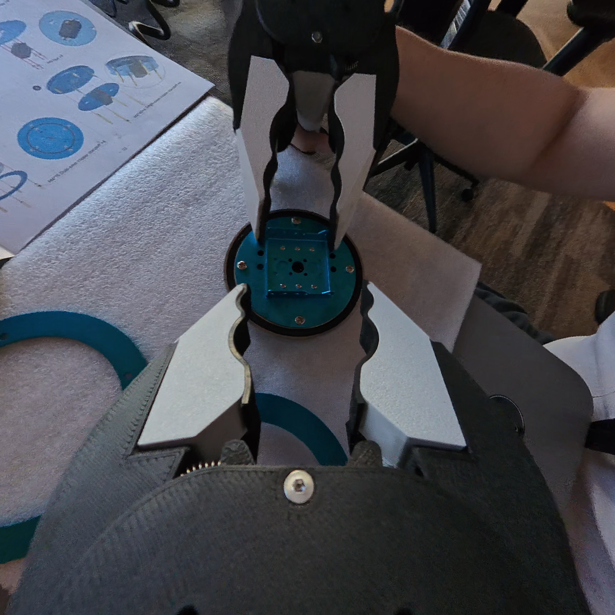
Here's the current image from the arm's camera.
the blue square bracket located at column 286, row 276 depth value:
16.7 cm
farther object (point column 574, row 52 | point column 539, row 303):
point column 539, row 303
point column 24, row 308 depth (from camera):
15.3 cm
point column 528, row 400 z distance from camera:
19.6 cm
camera-to-round blue disc located at column 299, row 306 distance:
16.3 cm
point column 375, row 76 distance to camera:
15.1 cm
depth to point column 425, row 86:
22.1 cm
